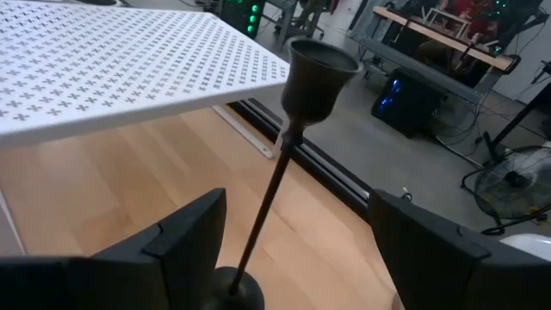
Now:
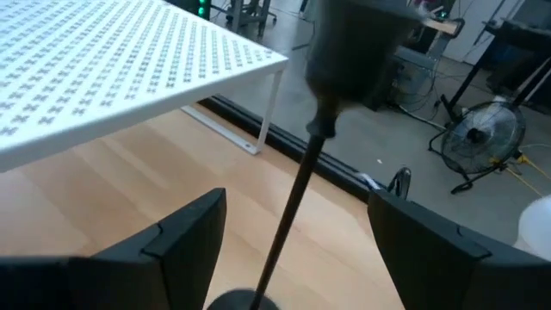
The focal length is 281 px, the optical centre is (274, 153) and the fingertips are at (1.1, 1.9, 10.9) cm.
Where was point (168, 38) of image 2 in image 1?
[209, 48]
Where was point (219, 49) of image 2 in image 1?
[249, 63]
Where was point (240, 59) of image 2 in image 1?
[266, 74]
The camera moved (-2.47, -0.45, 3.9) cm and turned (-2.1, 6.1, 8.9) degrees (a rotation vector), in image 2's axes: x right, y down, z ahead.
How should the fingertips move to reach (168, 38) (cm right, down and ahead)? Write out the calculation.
Same point in image 1: (209, 48)
Lens distortion: small, but the point shifts too little to triangulate reliably
Depth ≈ 28.1 cm
Right of the camera ≈ -10.7 cm
Down from the camera ≈ -11.7 cm
Offset = (right, down, depth) − fingertips = (-10.7, -11.7, 28.1) − (1.1, 1.9, 10.9) = (-11.8, -13.6, 17.2) cm
Is that point where the fingertips would close? no
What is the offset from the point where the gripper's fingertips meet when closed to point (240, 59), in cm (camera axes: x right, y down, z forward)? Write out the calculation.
Same point in image 1: (266, 74)
Lens distortion: small
Corrected for the turn = (266, 74) rotated by (2.1, -6.1, -8.9) degrees = (222, 66)
Parallax in x = 222 − 240 = -18 px
Pixels from centre = 222 − 274 = -52 px
Depth = (focal length × move right − pixels from centre × move ahead) ÷ parallax = (281 × (-2.47) − (-52) × 3.9) ÷ (-18) = (-694.07 − (-202.8)) ÷ (-18) = -491.27 ÷ (-18) = 27.3 cm
Right of the camera = (x − centre x) × depth ÷ focal length = (240 − 274) × 27.3 ÷ 281 = -3.3 cm
Down from the camera = (y − centre y) × depth ÷ focal length = (59 − 153) × 27.3 ÷ 281 = -9.1 cm
Offset = (right, down, depth) − fingertips = (-3.3, -9.1, 27.3) − (1.1, 1.9, 10.9) = (-4.4, -11.0, 16.4) cm
Is that point where the fingertips would close? no
